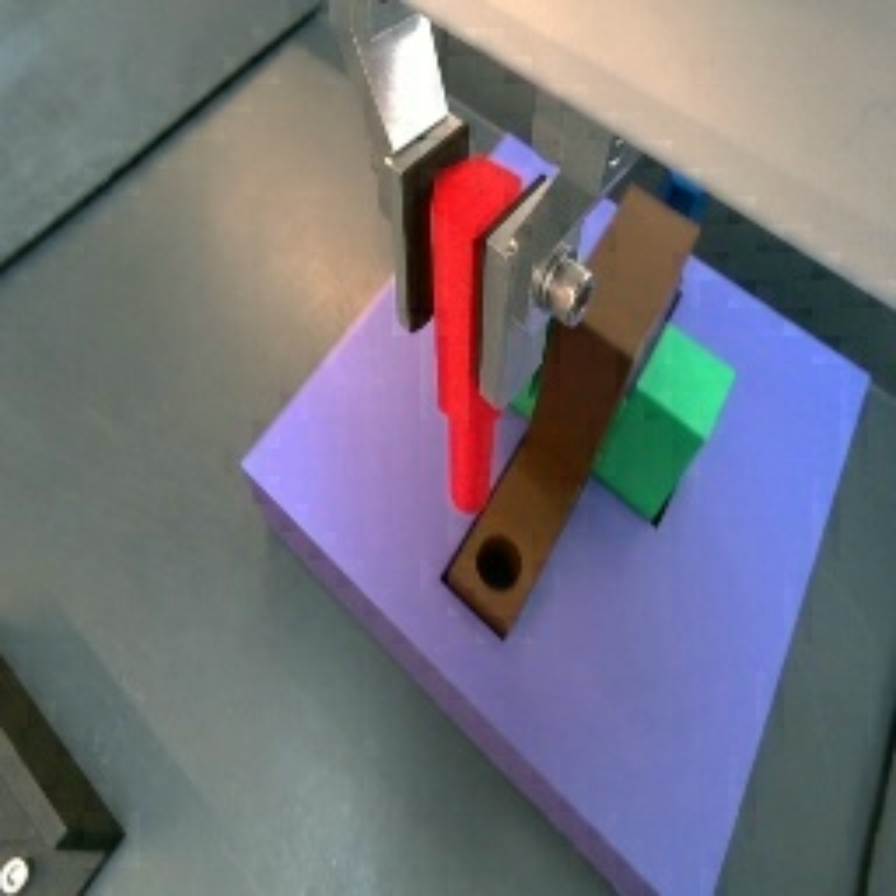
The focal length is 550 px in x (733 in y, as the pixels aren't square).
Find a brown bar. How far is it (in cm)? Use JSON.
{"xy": [589, 369], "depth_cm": 20.0}
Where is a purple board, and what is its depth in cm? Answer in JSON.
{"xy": [631, 698], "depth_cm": 22.0}
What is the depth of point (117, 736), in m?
0.256
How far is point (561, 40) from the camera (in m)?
0.074
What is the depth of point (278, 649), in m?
0.274
